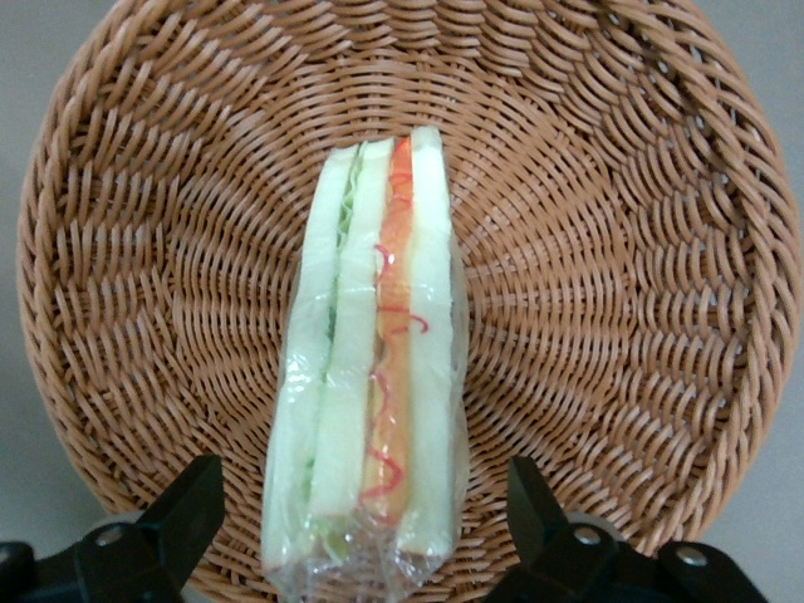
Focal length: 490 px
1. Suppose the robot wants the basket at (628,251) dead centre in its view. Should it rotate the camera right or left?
Right
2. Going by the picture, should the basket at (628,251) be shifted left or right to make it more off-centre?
Right
